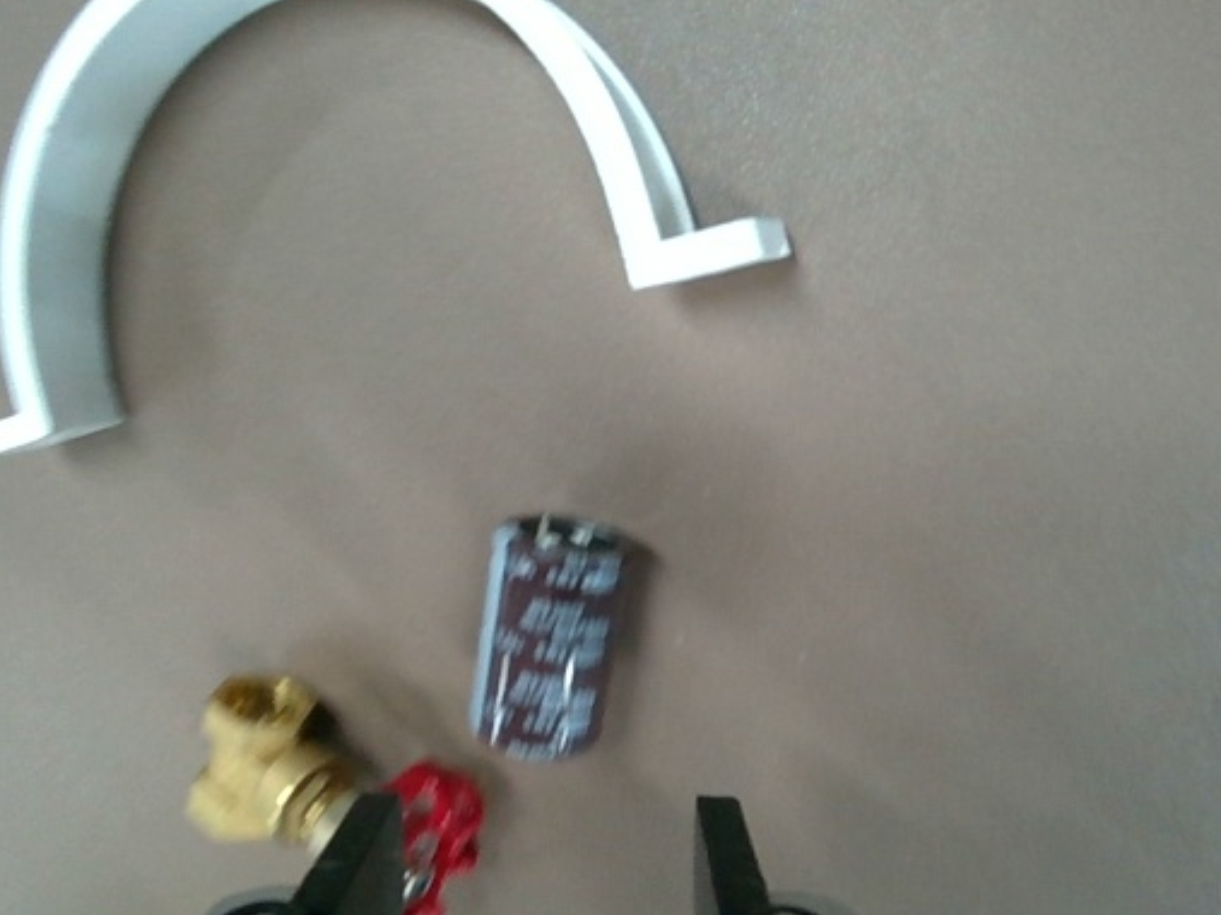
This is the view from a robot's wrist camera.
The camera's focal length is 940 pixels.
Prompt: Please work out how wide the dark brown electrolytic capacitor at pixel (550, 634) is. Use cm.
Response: 2.7 centimeters

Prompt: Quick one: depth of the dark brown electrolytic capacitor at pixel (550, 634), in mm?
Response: 191 millimeters

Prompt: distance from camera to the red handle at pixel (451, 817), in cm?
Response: 21.4 centimeters

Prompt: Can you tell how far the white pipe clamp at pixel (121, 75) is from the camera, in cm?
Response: 20.7 centimeters

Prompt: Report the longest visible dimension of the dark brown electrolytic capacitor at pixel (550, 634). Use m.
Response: 0.052 meters

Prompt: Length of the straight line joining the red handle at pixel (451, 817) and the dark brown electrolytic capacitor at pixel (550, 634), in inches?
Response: 2.2 inches

